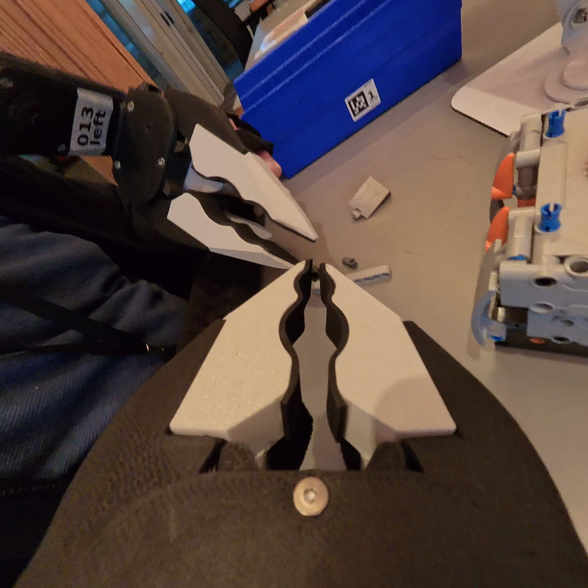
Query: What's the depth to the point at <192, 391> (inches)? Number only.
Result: 2.9
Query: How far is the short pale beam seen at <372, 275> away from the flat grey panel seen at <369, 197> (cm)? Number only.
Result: 9.2
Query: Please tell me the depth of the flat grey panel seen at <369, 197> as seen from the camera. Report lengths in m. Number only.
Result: 0.283
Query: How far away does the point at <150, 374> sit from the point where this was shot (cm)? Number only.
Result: 30.5
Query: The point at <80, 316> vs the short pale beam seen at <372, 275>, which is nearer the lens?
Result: short pale beam seen at <372, 275>
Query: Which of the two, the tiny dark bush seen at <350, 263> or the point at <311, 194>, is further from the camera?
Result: point at <311, 194>
